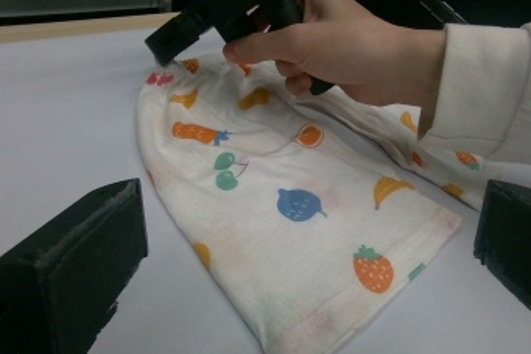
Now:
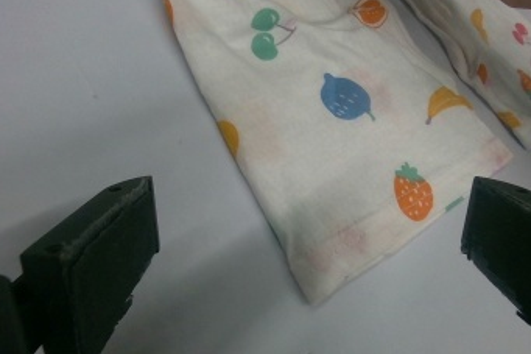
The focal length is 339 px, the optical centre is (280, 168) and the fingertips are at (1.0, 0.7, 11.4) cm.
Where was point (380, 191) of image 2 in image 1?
[342, 273]
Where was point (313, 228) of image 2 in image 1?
[281, 315]
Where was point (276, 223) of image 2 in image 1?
[248, 318]
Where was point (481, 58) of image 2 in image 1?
[412, 148]
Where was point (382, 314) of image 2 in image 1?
out of view
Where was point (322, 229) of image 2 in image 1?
[291, 315]
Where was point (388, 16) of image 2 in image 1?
[324, 135]
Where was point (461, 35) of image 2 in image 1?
[391, 134]
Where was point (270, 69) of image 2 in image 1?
[232, 196]
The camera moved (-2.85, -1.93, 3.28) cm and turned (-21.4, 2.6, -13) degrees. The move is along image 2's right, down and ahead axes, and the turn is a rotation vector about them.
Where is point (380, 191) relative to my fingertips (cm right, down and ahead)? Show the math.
In image 1: (342, 273)
Lens distortion: small
Without the rotation = (342, 273) rotated by (21.4, -2.6, 13) degrees = (314, 153)
Disparity in x = 314 - 380 = -66 px
Pixels from centre = 314 - 280 = 34 px
Depth = (focal length · move right - pixels from centre · move ahead) / disparity = (339 · (-2.85) - 34 · 3.28) / (-66) = (-966.15 - 111.52) / (-66) = -1077.67 / (-66) = 16.3 cm
Right of the camera = (x - centre x) · depth / focal length = (380 - 280) · 16.3 / 339 = 4.8 cm
Down from the camera = (y - centre y) · depth / focal length = (191 - 168) · 16.3 / 339 = 1.1 cm
Offset = (right, down, depth) - fingertips = (4.8, 1.1, 16.3) - (1.0, 0.7, 11.4) = (3.8, 0.4, 4.9) cm
Between the fingers? no
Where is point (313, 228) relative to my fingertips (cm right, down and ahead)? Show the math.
In image 1: (281, 315)
Lens distortion: small
Without the rotation = (281, 315) rotated by (21.4, -2.6, 13) degrees = (249, 176)
Disparity in x = 249 - 313 = -64 px
Pixels from centre = 249 - 280 = -31 px
Depth = (focal length · move right - pixels from centre · move ahead) / disparity = (339 · (-2.85) - (-31) · 3.28) / (-64) = (-966.15 - (-101.68)) / (-64) = -864.47 / (-64) = 13.5 cm
Right of the camera = (x - centre x) · depth / focal length = (313 - 280) · 13.5 / 339 = 1.3 cm
Down from the camera = (y - centre y) · depth / focal length = (228 - 168) · 13.5 / 339 = 2.4 cm
Offset = (right, down, depth) - fingertips = (1.3, 2.4, 13.5) - (1.0, 0.7, 11.4) = (0.3, 1.7, 2.1) cm
Between the fingers? no
